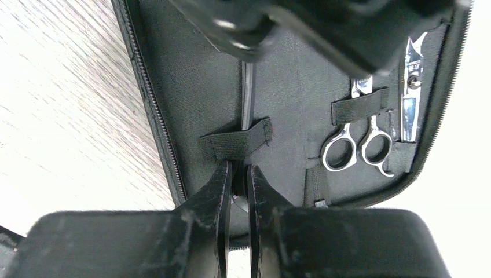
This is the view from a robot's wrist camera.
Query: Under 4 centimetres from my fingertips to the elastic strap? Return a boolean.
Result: True
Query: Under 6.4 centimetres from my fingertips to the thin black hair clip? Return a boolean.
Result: True
